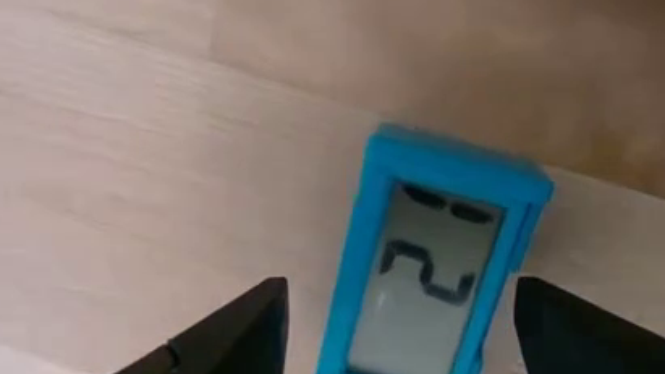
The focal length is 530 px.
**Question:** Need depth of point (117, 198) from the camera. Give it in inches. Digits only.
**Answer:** 5.2

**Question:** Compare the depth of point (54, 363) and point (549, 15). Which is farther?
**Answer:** point (54, 363)

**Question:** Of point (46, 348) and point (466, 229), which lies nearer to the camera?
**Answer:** point (466, 229)

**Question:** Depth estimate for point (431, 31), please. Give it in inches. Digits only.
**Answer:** 4.1

